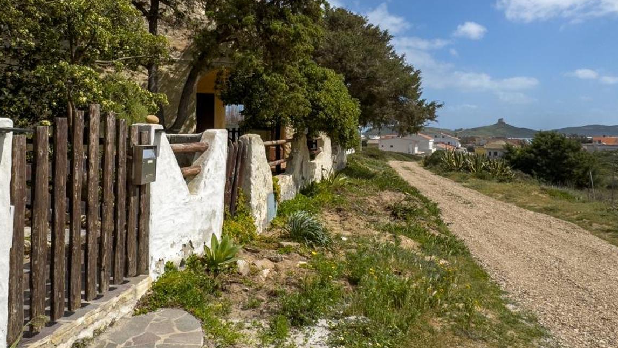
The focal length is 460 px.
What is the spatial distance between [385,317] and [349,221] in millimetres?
5015

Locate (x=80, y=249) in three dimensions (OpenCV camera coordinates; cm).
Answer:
(-194, 63, 373)

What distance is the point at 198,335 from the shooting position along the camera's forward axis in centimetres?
414

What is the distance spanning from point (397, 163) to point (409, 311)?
31.5 meters

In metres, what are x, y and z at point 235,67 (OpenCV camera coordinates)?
(-2.03, -2.91, 12.01)

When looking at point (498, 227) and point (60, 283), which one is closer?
point (60, 283)

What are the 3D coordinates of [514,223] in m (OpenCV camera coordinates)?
(5.68, 1.32, 13.49)

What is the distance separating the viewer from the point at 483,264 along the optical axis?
8682mm

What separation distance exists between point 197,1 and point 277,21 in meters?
3.07

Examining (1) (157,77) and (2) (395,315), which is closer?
(2) (395,315)

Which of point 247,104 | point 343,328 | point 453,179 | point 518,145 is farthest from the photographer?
point 518,145

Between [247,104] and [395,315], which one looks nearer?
[395,315]

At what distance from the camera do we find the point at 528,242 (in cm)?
1097

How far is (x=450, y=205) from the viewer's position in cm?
1526

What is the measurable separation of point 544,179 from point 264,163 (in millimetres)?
27174

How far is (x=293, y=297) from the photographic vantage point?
5188 mm

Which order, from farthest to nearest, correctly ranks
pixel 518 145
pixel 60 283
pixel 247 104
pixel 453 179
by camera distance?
1. pixel 518 145
2. pixel 453 179
3. pixel 247 104
4. pixel 60 283

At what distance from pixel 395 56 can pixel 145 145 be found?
23.9 metres

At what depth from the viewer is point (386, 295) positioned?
18.5 feet

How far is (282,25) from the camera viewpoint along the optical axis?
11.0 m

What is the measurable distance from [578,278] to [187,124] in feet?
37.1

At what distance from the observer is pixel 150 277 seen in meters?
4.87

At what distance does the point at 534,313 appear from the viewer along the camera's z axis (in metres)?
6.38
